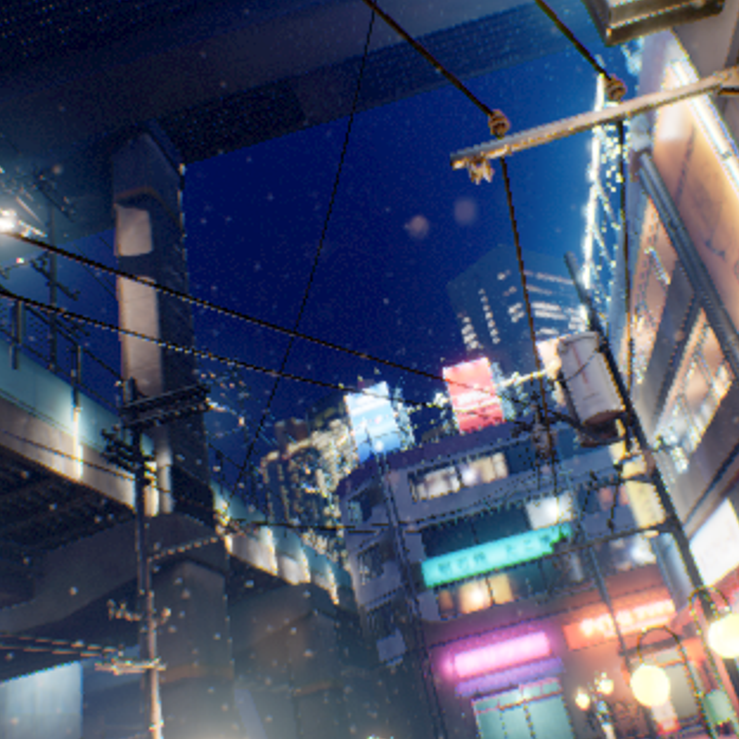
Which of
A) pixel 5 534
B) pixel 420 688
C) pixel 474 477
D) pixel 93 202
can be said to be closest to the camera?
pixel 5 534

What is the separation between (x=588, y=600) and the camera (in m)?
36.5

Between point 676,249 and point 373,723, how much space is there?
64162mm

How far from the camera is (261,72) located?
27656mm

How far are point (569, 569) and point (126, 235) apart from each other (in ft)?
66.3

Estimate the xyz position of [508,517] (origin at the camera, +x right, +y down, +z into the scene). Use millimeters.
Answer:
(7367, 7654, 39580)

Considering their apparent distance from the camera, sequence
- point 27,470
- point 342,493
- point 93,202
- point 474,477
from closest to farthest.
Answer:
1. point 27,470
2. point 93,202
3. point 474,477
4. point 342,493

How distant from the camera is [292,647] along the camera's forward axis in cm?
3432

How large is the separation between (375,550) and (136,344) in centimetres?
2065

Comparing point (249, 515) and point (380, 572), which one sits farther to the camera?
point (380, 572)

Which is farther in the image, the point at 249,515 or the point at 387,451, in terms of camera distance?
the point at 387,451

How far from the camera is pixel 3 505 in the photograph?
20219 mm

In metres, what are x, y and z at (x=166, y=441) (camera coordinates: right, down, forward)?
(-6.23, 2.20, 24.22)

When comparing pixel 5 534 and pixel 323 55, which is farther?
pixel 323 55

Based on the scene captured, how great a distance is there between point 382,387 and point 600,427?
1203 inches

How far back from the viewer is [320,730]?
32851 millimetres

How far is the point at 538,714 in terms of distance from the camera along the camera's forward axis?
3818cm

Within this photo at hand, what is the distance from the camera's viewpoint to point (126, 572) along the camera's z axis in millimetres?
22101

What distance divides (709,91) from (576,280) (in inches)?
408

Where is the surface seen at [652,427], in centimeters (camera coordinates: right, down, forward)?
(882, 176, 2306)

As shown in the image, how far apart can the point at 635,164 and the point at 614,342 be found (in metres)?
10.1

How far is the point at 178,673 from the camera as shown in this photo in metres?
21.2

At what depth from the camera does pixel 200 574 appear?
23.2m
